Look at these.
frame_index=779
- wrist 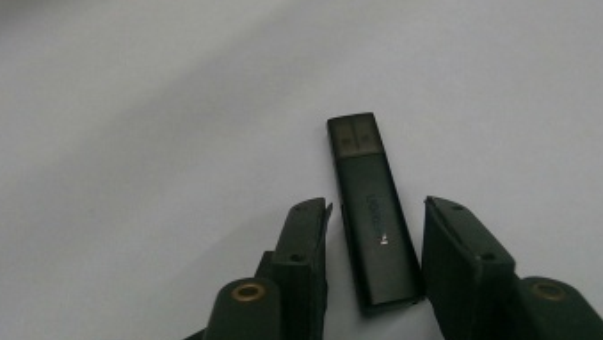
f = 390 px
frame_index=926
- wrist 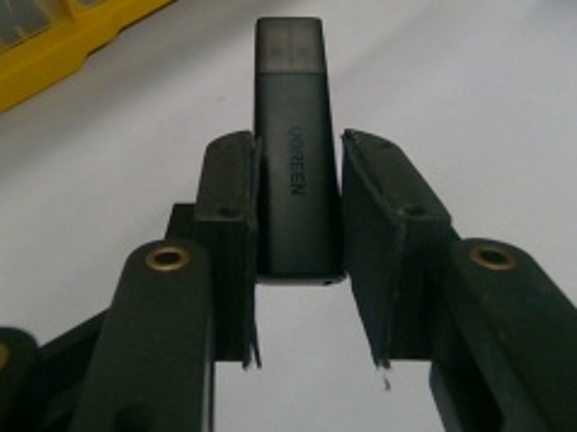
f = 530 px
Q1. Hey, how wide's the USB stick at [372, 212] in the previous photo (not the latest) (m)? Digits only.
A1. 0.017

